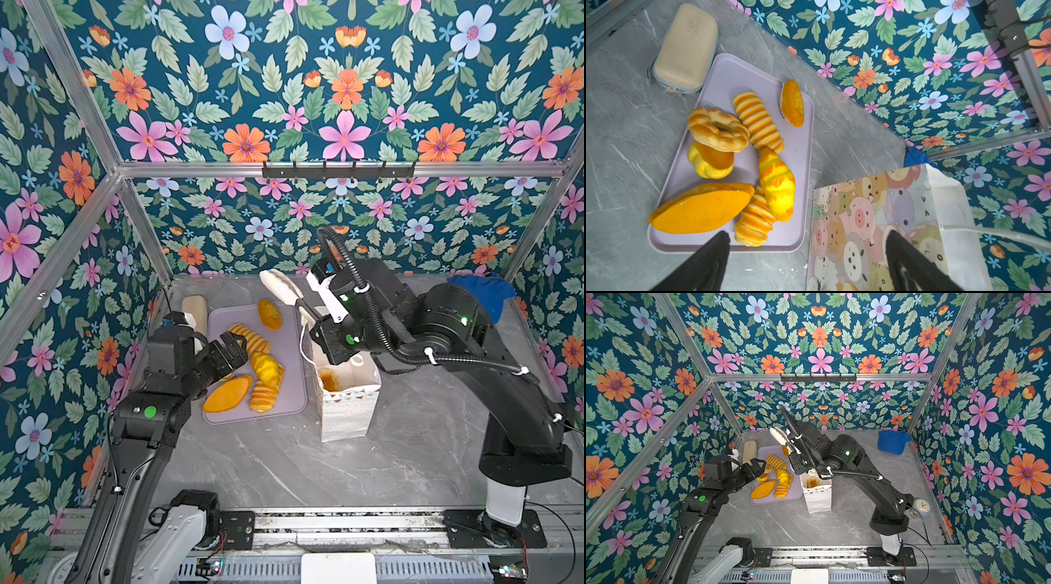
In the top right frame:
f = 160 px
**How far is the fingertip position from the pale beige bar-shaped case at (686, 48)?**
around 0.378 m

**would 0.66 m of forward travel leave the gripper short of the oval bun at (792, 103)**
no

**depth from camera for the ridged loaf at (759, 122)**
around 0.340 m

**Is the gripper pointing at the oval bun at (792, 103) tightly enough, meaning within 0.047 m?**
yes

